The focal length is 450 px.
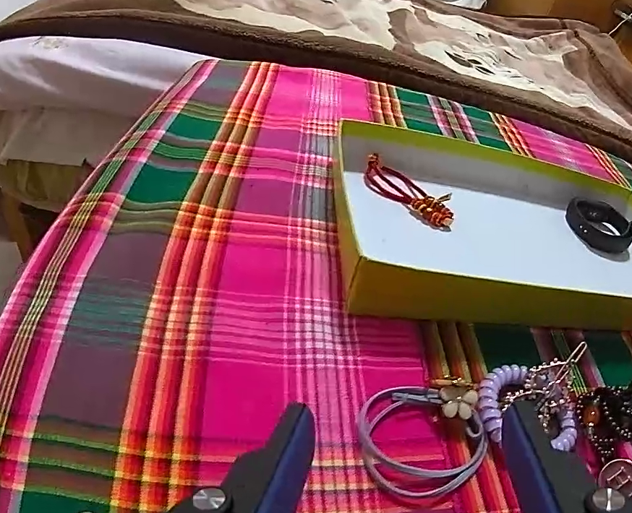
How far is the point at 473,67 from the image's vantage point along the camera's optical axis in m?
0.911

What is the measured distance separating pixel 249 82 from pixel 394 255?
0.255 metres

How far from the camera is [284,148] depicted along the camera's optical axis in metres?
0.318

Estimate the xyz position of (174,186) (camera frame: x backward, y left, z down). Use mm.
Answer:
(-259, 86, -43)

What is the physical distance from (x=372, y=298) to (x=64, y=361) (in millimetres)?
139

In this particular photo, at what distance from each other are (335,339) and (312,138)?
192 mm

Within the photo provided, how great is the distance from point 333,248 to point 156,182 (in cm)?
11.7

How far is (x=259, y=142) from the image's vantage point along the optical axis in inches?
12.58

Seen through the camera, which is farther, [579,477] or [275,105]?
[275,105]

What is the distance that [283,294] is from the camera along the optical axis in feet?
0.691

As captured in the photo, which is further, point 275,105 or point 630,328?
point 275,105

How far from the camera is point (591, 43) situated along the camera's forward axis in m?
1.425

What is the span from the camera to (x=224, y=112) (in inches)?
13.67

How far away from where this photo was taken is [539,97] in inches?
30.35

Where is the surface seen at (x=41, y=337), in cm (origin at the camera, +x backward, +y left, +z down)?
(-16.6, 12.2, 3.1)

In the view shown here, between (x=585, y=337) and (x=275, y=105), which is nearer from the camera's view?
(x=585, y=337)

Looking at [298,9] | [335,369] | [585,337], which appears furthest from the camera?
[298,9]

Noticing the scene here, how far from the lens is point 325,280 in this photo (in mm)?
223

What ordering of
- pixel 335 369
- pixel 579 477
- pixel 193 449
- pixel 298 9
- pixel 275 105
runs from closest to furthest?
pixel 579 477 → pixel 193 449 → pixel 335 369 → pixel 275 105 → pixel 298 9

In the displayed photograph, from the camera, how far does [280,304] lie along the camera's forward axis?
8.10 inches

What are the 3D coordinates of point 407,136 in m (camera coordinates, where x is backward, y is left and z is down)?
(-0.306, -0.063, -0.086)

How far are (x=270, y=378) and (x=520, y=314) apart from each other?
0.430 ft

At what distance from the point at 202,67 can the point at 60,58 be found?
10.10 inches
